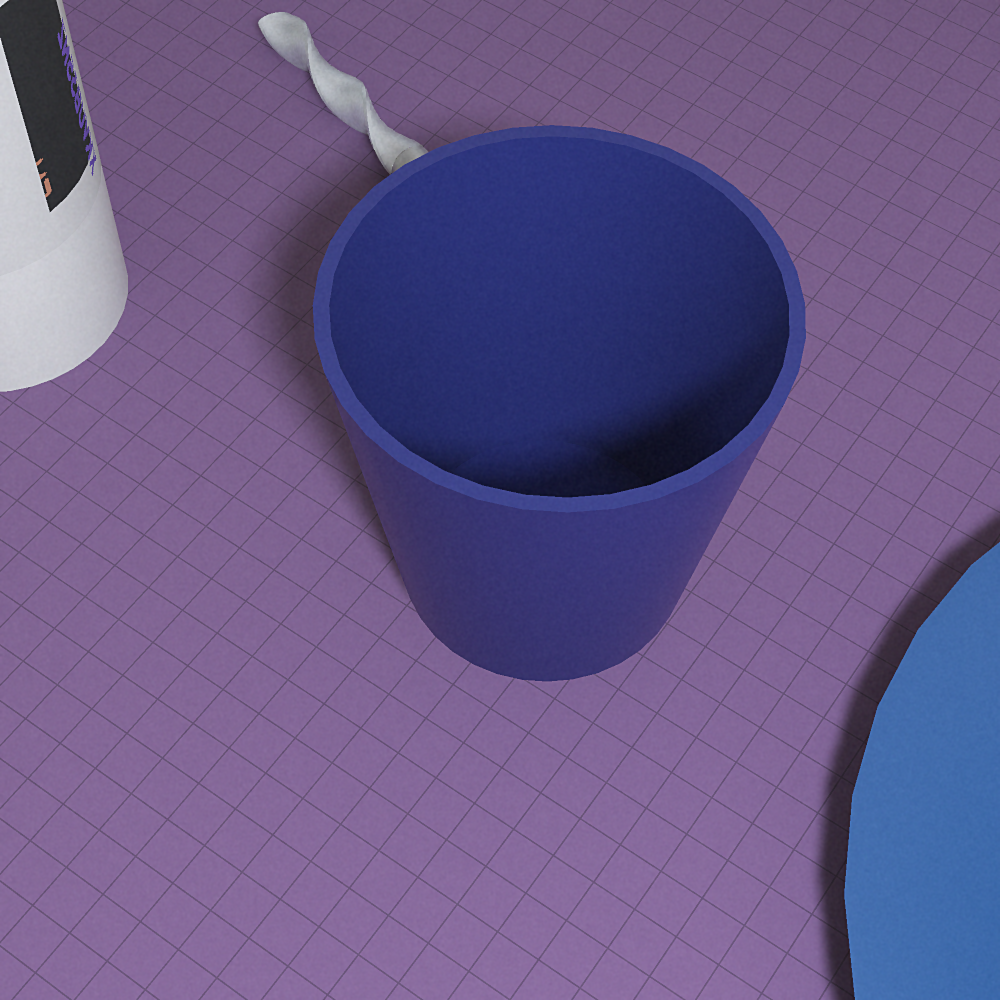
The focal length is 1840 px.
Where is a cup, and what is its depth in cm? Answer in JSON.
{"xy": [555, 382], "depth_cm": 40.9}
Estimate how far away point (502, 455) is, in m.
0.42
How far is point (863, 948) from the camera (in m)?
0.34
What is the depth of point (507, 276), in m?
0.39
